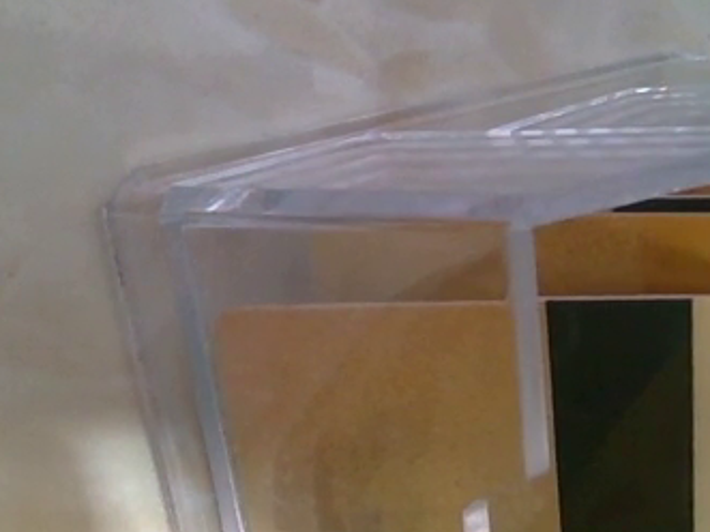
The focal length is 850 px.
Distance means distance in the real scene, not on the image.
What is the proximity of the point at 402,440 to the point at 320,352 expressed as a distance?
1.2 centimetres

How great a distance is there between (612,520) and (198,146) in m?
0.060

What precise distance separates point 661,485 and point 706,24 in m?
0.092

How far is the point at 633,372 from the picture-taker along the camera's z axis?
7.8cm

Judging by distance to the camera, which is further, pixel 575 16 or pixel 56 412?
pixel 575 16

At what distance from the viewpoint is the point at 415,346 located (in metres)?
0.078

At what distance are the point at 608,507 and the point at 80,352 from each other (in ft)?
0.192

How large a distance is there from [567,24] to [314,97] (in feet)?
0.144

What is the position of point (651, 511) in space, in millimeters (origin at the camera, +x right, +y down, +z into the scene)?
(28, 24, 81)

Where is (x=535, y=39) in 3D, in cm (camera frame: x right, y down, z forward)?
(2.6, -3.2, 12.3)

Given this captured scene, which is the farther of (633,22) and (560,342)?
(633,22)

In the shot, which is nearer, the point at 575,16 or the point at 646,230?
the point at 646,230

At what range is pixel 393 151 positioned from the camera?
108mm

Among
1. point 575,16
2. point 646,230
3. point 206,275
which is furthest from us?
point 575,16

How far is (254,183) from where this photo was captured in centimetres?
10.1

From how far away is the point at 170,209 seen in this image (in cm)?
9.7

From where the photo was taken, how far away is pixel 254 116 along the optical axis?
101 millimetres

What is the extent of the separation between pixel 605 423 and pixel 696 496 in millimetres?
11

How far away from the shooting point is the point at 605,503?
8.2 centimetres

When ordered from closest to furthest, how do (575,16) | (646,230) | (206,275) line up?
(646,230)
(206,275)
(575,16)

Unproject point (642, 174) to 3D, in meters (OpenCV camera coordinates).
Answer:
(0.026, -0.008, 0.078)

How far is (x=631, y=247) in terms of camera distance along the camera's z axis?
77 mm

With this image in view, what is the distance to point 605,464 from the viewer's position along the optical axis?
8.1 cm
